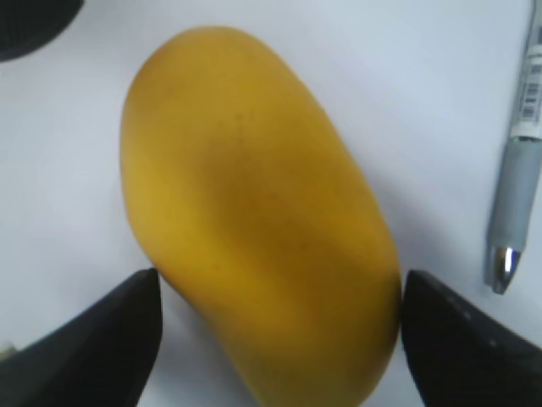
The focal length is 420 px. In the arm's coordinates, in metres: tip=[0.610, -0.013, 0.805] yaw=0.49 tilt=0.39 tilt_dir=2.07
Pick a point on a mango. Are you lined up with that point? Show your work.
Mango: at (255, 229)
Going straight down, the gripper lands at: (279, 297)
Gap right in the image ≈ -0.007 m
Gap up in the image ≈ 0.022 m
Image right, in the arm's axes = (cos(yaw), sin(yaw)) = (cos(0.49), sin(0.49)) = (0.882, 0.471)
Image up, in the arm's axes = (-sin(yaw), cos(yaw)) = (-0.471, 0.882)
Move = gap right · image right + gap up · image up = -0.007 · (0.882, 0.471) + 0.022 · (-0.471, 0.882) = (-0.017, 0.016) m
Target = tip + move = (0.610, -0.013) + (-0.017, 0.016) = (0.593, 0.003) m
Length of the move = √((-0.017)² + 0.016²) = 0.023 m
Lined up (within 0.02 m)? 0.023 ≥ 0.02, so no
